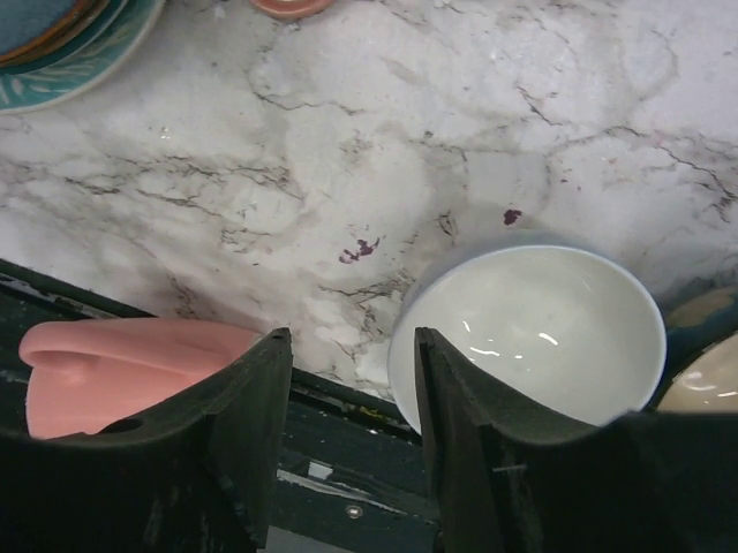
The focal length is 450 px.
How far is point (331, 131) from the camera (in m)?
0.224
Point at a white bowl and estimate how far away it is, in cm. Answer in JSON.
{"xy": [547, 316], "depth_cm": 25.9}
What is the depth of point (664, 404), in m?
0.198
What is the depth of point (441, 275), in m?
0.184
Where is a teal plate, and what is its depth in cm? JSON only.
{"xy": [47, 85], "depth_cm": 19.9}
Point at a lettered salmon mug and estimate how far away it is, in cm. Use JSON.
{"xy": [100, 371], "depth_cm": 22.0}
